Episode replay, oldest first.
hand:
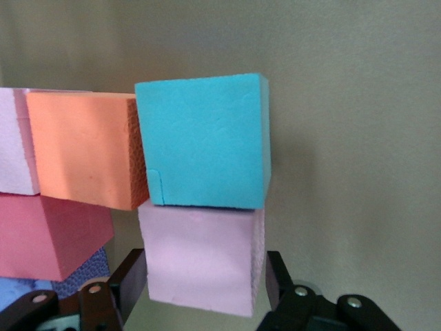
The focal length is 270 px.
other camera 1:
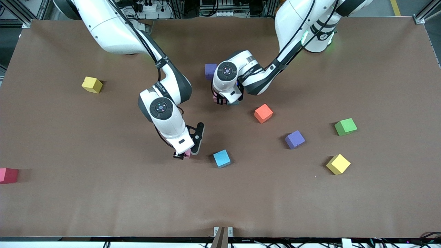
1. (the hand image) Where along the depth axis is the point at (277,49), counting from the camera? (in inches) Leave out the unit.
6.2
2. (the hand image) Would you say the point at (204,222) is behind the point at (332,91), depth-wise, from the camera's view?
no
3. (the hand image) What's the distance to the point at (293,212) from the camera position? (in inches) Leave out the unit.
7.2
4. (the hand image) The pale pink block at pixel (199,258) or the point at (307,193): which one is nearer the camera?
pale pink block at pixel (199,258)
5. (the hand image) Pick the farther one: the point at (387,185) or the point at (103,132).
point at (387,185)
